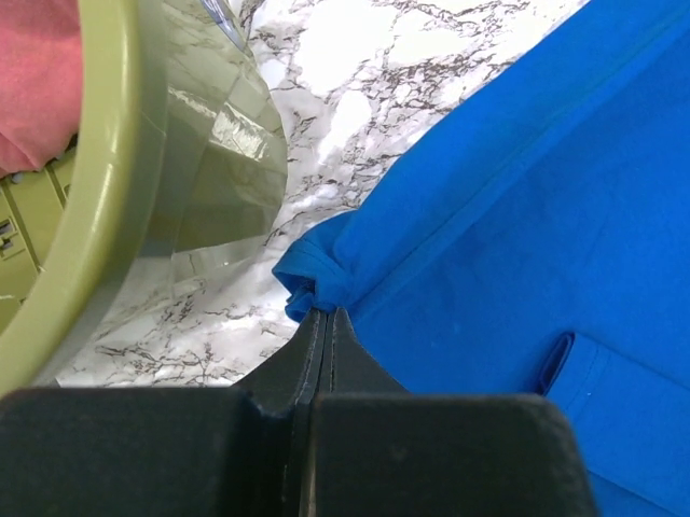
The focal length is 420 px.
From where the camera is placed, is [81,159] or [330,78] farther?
[330,78]

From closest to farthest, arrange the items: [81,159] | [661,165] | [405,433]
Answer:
[405,433]
[81,159]
[661,165]

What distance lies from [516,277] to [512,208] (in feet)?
0.117

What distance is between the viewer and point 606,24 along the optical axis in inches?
7.80

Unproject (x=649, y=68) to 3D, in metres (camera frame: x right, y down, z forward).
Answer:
(0.142, -0.092, 0.197)

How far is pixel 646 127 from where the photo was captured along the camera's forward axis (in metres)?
0.202

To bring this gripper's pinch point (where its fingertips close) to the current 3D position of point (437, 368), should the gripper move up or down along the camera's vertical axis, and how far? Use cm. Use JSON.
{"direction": "down", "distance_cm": 3.9}

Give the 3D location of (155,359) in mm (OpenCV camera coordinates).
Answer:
(-120, 60, 262)

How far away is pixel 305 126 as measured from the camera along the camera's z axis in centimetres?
23.1

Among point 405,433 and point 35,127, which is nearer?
point 405,433

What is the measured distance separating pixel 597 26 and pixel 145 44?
0.214 metres

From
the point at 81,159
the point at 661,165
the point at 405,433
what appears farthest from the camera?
the point at 661,165

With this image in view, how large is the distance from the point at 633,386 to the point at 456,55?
0.190 metres

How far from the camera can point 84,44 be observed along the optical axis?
68 millimetres

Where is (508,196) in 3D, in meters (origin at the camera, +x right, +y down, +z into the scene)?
(0.082, -0.034, 0.215)

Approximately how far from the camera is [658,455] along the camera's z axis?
209 mm

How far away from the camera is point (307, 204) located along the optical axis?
23.6 centimetres

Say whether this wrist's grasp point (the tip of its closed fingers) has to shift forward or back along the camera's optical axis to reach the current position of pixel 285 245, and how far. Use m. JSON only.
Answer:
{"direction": "forward", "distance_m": 0.091}

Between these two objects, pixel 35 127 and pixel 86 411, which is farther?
pixel 35 127

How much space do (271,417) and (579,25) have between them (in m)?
0.237

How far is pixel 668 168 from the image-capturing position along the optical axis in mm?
203

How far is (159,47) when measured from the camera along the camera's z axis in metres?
0.074

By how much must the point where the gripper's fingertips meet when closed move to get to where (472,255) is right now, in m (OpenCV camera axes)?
(0.072, -0.023, 0.073)

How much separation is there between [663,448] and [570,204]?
0.131 metres

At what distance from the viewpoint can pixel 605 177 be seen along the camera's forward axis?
20.8cm

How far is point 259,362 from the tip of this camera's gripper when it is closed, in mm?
118

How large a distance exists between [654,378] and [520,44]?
18.0 cm
